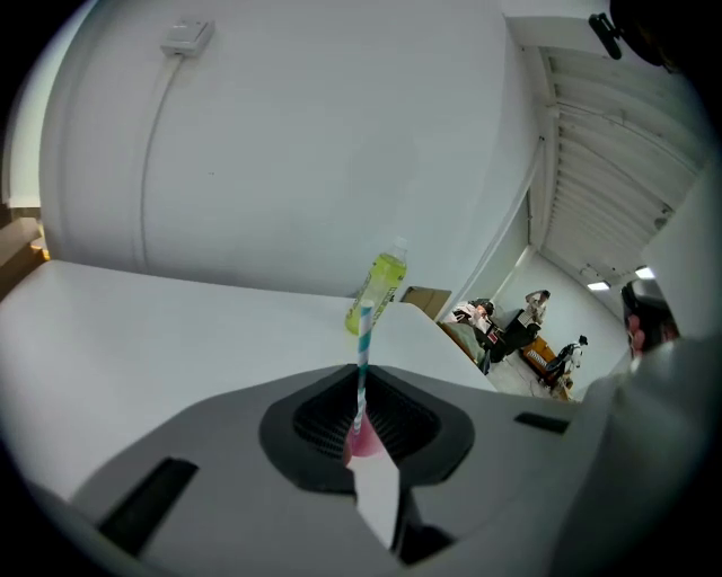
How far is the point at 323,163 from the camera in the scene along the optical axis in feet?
1.164

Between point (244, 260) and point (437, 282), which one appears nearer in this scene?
point (244, 260)

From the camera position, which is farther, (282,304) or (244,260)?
(244,260)

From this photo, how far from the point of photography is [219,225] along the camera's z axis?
314mm

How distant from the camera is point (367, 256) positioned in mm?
618

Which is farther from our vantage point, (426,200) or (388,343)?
(426,200)

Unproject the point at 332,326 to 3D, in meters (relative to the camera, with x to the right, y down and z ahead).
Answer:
(-0.059, 0.084, 0.348)

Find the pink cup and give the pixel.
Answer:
[363, 438]

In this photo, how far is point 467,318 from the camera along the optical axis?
2034 mm

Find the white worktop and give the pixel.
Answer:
(135, 326)

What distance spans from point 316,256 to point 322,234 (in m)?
0.070

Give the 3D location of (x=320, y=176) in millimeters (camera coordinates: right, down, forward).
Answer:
(-97, -272, 371)

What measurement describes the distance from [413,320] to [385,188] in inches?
16.60

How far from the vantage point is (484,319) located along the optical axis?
3.198 metres

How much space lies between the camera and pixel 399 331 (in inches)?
17.08

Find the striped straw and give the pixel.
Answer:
(361, 344)

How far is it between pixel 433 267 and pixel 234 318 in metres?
0.927

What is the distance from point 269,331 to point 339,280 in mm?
375

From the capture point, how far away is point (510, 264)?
9.648 feet

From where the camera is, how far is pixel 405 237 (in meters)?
0.656
